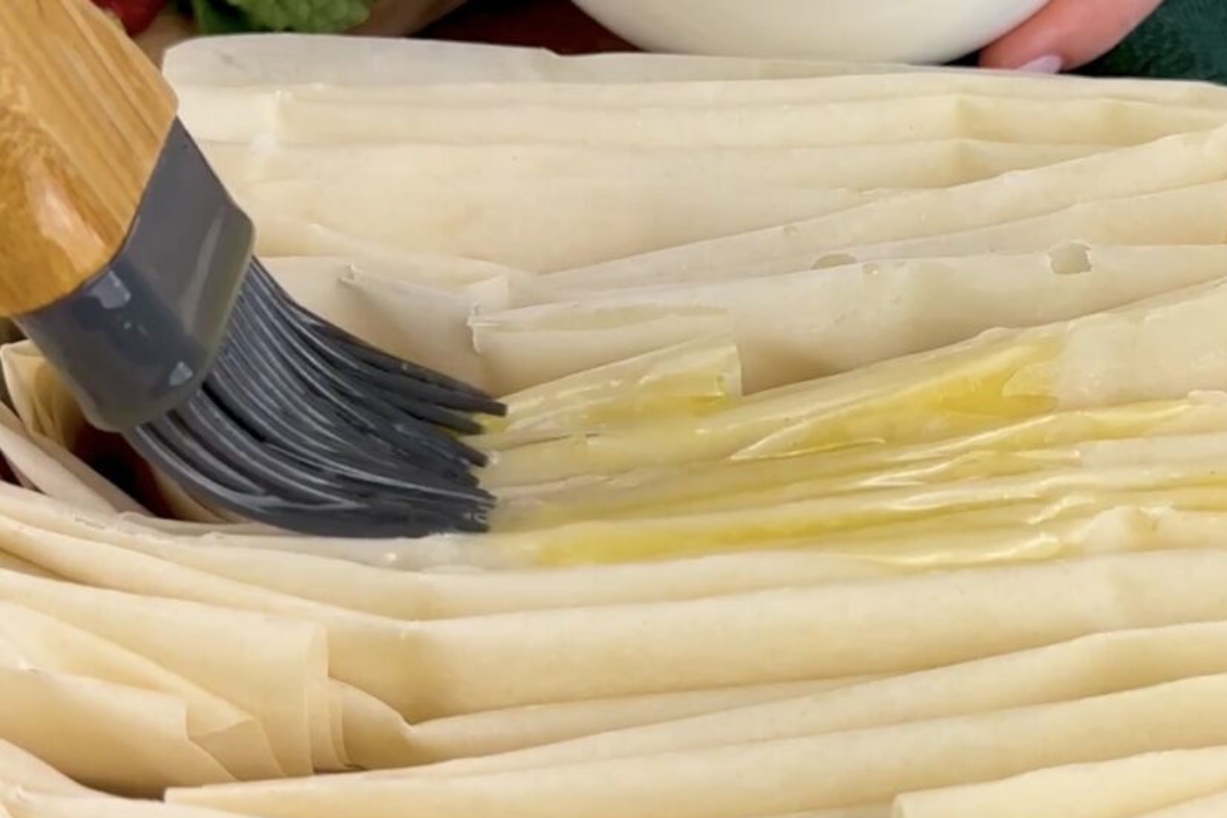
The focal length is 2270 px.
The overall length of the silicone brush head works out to 5.5 cm.
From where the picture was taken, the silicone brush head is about 27.4 cm away.
